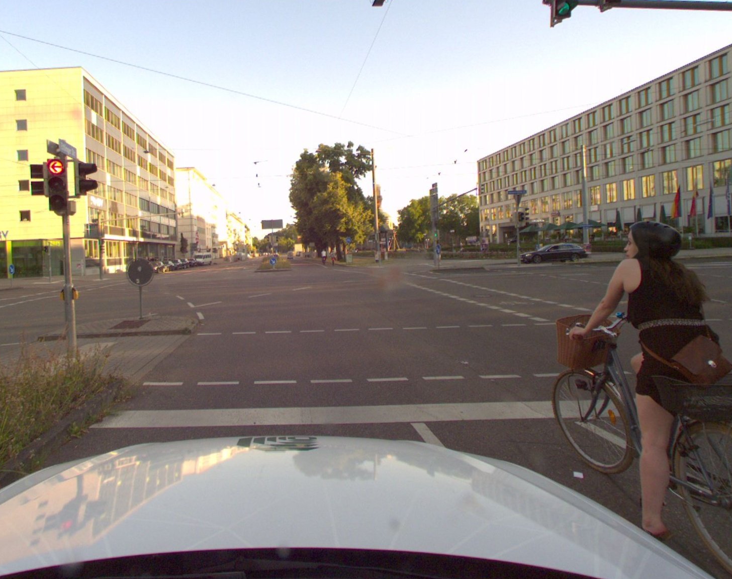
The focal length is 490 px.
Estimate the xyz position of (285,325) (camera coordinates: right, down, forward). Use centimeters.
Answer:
(-180, 78, 1050)

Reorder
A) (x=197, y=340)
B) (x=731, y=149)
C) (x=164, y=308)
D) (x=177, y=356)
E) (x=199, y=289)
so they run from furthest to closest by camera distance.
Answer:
(x=731, y=149)
(x=199, y=289)
(x=164, y=308)
(x=197, y=340)
(x=177, y=356)

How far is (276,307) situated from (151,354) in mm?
6751

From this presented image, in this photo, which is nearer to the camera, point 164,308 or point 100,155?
point 164,308

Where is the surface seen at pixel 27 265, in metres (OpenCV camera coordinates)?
(-33.87, -2.16, 43.25)

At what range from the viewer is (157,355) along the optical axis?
23.7 ft

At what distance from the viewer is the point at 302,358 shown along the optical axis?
286 inches

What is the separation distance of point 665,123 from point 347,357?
3174 inches

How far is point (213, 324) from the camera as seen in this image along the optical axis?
10.8 m

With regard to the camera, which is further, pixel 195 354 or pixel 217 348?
pixel 217 348

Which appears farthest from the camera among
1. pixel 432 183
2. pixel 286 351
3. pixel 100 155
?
pixel 100 155

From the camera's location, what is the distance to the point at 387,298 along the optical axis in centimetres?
1630

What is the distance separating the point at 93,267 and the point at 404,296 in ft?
157

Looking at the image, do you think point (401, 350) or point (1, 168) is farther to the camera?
point (1, 168)

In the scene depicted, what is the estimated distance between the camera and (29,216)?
50749mm

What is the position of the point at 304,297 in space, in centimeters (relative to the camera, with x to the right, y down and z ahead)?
(-222, 26, 1679)

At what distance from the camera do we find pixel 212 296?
57.0 ft

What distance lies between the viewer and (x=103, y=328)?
963 centimetres

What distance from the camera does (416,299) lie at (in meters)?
15.9

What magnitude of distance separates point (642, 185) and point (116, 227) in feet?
244

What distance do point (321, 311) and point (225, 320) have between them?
268cm

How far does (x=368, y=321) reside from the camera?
445 inches

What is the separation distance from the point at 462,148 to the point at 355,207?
39.4m
